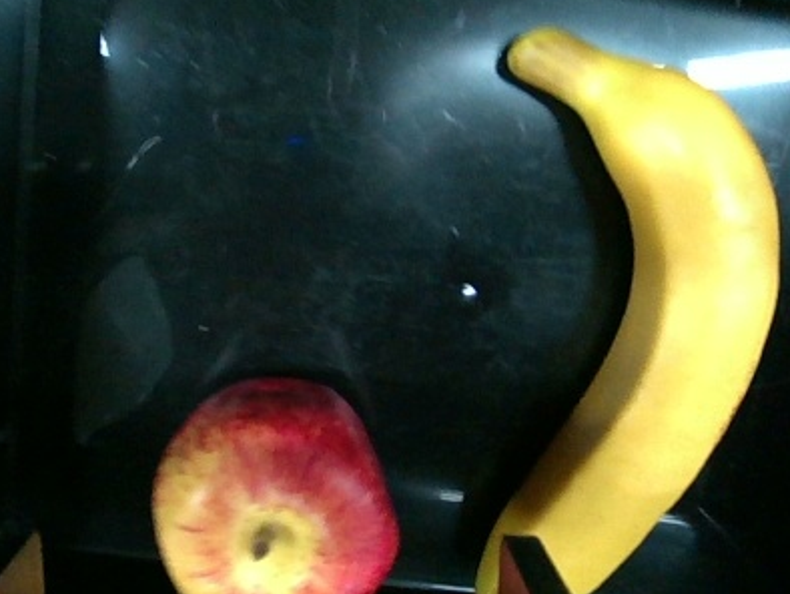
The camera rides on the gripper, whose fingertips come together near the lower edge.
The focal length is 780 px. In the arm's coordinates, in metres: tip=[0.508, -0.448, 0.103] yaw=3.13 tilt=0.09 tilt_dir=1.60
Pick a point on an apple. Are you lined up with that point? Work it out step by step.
Apple: pixel (275, 524)
Spot straight below the gripper: (279, 491)
Gap right in the picture ≈ -0.001 m
Gap up in the picture ≈ -0.009 m
Picture right, in the arm's axes = (cos(yaw), sin(yaw)) = (cos(3.13), sin(3.13)) = (-1.000, 0.012)
Picture up, in the arm's axes = (-sin(yaw), cos(yaw)) = (-0.012, -1.000)
Move = gap right × picture right + gap up × picture up = -0.001 × (-1.000, 0.012) + (-0.009) × (-0.012, -1.000) = (0.001, 0.009) m
Target = tip + move = (0.508, -0.448) + (0.001, 0.009) = (0.509, -0.439) m
Length of the move = √(0.001² + 0.009²) = 0.009 m
Lined up (within 0.02 m)? 0.009 < 0.02, so yes
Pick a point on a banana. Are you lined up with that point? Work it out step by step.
Banana: pixel (654, 414)
Spot straight below the gripper: (279, 491)
Gap right in the picture ≈ 0.109 m
Gap up in the picture ≈ 0.010 m
Picture right, in the arm's axes = (cos(yaw), sin(yaw)) = (cos(3.13), sin(3.13)) = (-1.000, 0.012)
Picture up, in the arm's axes = (-sin(yaw), cos(yaw)) = (-0.012, -1.000)
Move = gap right × picture right + gap up × picture up = 0.109 × (-1.000, 0.012) + 0.010 × (-0.012, -1.000) = (-0.109, -0.009) m
Target = tip + move = (0.508, -0.448) + (-0.109, -0.009) = (0.399, -0.457) m
Length of the move = √((-0.109)² + (-0.009)²) = 0.109 m
Lined up (within 0.02 m)? 0.109 ≥ 0.02, so no
